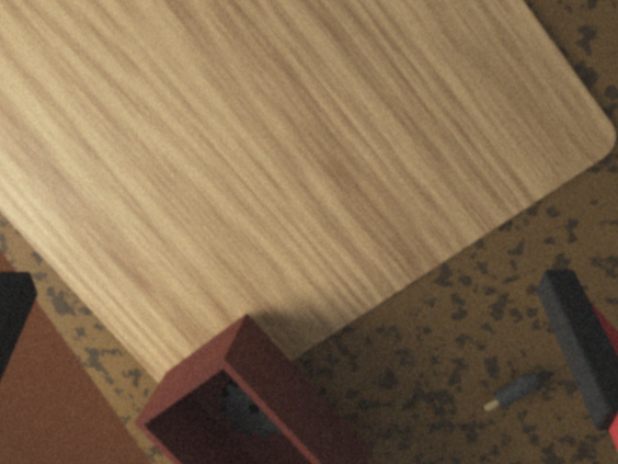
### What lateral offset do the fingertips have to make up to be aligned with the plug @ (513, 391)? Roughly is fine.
That's 14 cm right.

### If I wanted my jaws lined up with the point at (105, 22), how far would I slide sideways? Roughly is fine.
11 cm left or so.

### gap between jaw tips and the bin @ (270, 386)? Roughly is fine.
The fingertips are 27 cm from the bin @ (270, 386).

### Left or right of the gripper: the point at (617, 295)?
Right!

